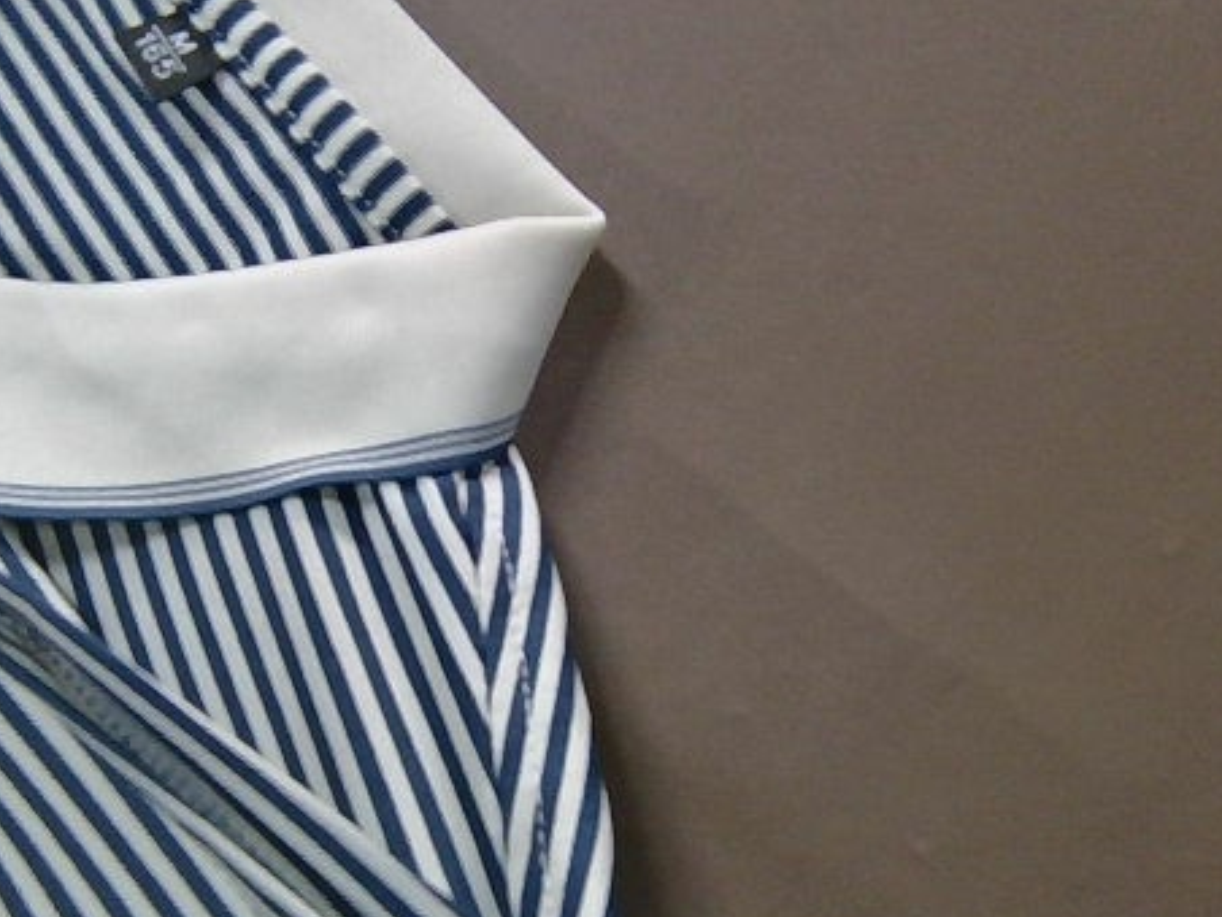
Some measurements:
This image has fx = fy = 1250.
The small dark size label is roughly 1.4 cm across.
